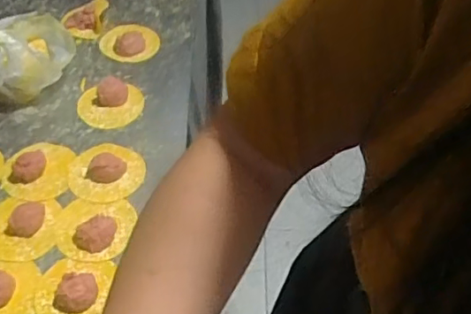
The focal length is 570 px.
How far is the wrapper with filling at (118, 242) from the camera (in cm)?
58.6
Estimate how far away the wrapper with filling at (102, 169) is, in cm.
63.5
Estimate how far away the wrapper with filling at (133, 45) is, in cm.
79.2
